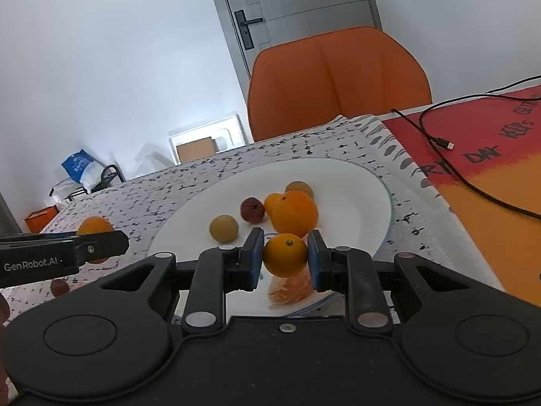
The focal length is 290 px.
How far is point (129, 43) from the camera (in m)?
1.51
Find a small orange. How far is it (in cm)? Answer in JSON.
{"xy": [285, 253], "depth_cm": 11.4}
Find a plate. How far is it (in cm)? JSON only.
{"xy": [350, 188], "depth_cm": 25.6}
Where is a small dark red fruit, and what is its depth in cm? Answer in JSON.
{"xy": [59, 286], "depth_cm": 23.5}
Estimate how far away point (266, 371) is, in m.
0.04
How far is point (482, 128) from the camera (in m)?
0.35
